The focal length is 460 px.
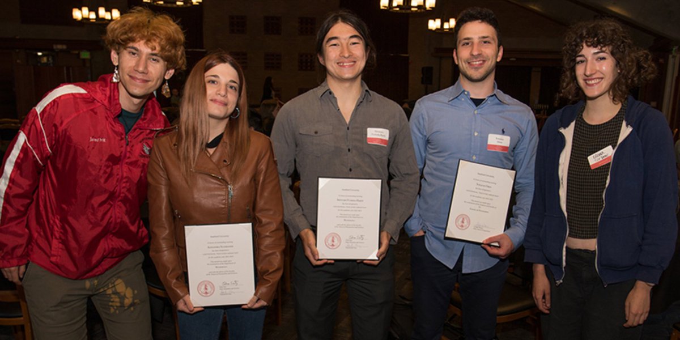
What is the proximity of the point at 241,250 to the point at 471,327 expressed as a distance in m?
1.11

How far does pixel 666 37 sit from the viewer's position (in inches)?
301

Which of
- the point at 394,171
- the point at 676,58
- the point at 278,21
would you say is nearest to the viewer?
the point at 394,171

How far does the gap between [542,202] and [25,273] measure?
6.85ft

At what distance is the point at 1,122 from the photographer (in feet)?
22.6

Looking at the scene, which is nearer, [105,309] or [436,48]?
[105,309]

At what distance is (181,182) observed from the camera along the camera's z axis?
1718 mm

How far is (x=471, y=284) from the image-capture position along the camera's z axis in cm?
205

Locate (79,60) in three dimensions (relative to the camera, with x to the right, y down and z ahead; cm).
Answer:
(-793, -332, 1404)

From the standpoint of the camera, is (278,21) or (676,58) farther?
(278,21)

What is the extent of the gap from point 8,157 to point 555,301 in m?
2.19

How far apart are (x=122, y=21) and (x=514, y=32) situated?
15924 mm

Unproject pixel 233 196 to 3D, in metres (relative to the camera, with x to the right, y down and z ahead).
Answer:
(-0.41, 0.10, 1.76)

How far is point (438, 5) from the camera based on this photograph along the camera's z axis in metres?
15.5

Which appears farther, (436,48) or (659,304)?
(436,48)

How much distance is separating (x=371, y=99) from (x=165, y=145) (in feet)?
2.82

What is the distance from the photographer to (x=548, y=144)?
6.30 feet

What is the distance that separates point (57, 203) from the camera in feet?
5.81

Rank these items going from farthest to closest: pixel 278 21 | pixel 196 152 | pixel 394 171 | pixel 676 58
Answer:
1. pixel 278 21
2. pixel 676 58
3. pixel 394 171
4. pixel 196 152

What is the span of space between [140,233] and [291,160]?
700 mm

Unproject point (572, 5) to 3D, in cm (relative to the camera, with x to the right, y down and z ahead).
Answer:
(604, -427, 1201)

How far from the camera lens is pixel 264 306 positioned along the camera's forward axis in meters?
1.83

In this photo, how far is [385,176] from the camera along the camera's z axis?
78.4 inches
